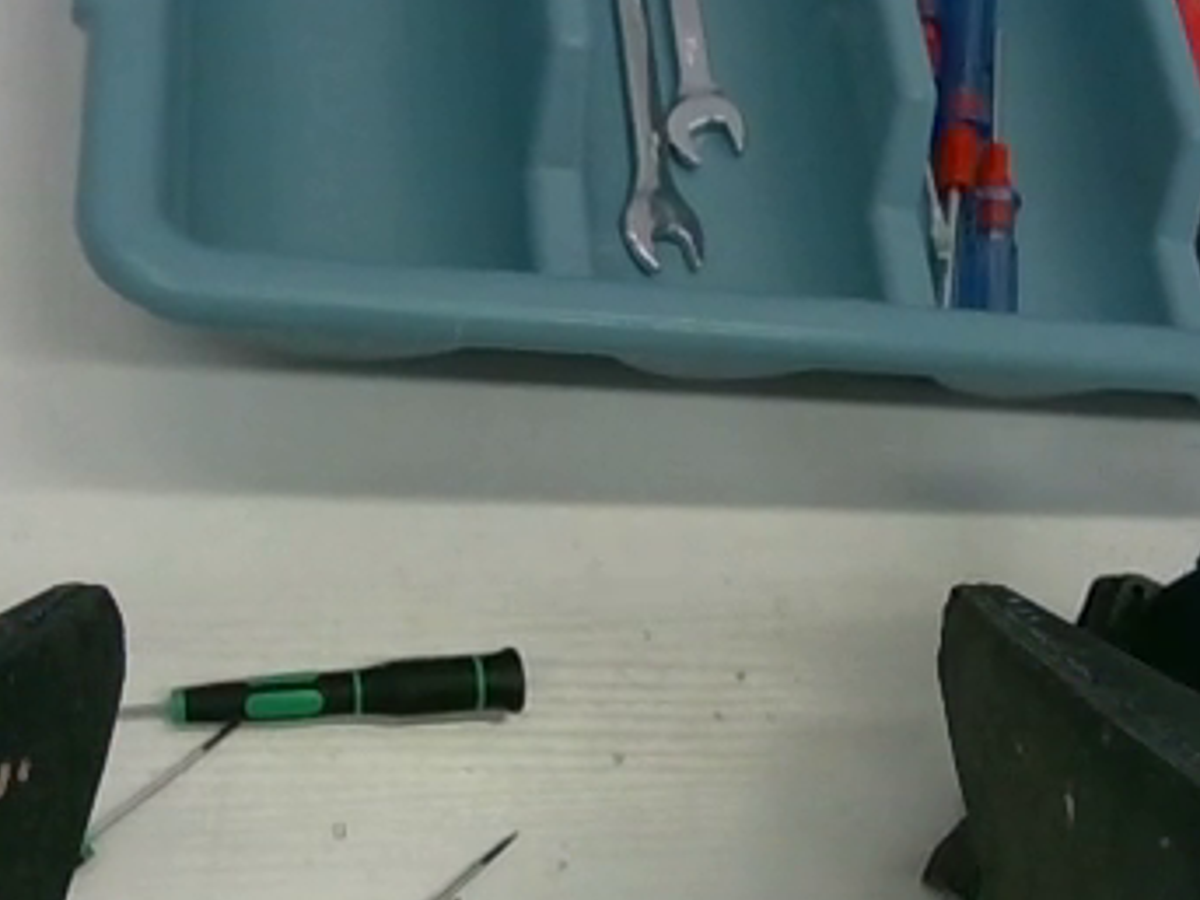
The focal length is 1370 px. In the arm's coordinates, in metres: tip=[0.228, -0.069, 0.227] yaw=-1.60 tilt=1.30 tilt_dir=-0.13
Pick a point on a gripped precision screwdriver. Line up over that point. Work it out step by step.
Gripped precision screwdriver: pixel (442, 688)
Where the gripper would land: (262, 861)
Error right in the image: about 0.045 m
Error up in the image: about 0.047 m
Image right, in the arm's axes = (cos(yaw), sin(yaw)) = (cos(-1.60), sin(-1.60)) = (-0.029, -1.000)
Image up, in the arm's axes = (-sin(yaw), cos(yaw)) = (1.000, -0.029)
Move = error right * image right + error up * image up = 0.045 * (-0.029, -1.000) + 0.047 * (1.000, -0.029) = (0.046, -0.046) m
Goal = tip + move = (0.228, -0.069) + (0.046, -0.046) = (0.274, -0.115) m
Distance to move = sqrt(0.046^2 + (-0.046)^2) = 0.065 m
Lined up before moving (within 0.02 m)? 0.065 >= 0.02, so no
